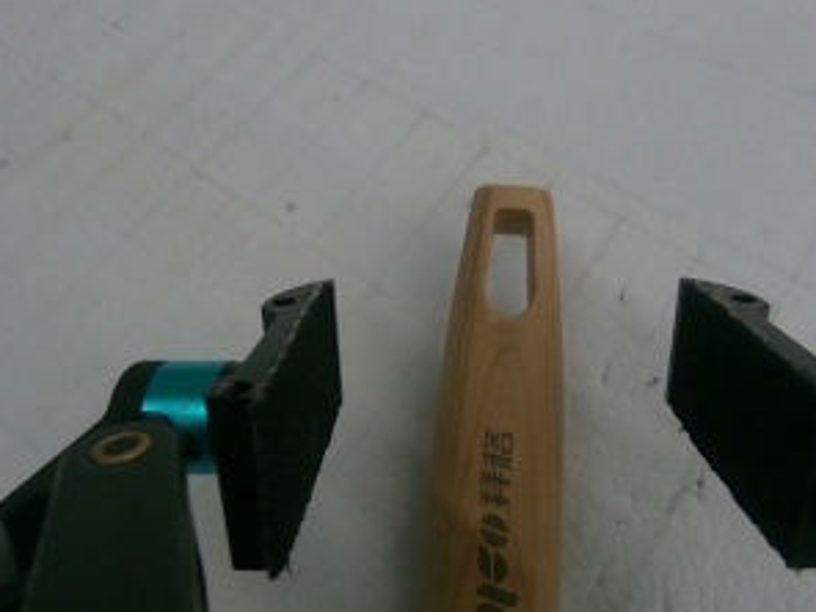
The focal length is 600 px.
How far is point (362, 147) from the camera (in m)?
0.16
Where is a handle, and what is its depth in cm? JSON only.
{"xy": [494, 425], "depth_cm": 10.2}
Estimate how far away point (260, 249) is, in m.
0.14
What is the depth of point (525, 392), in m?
0.10
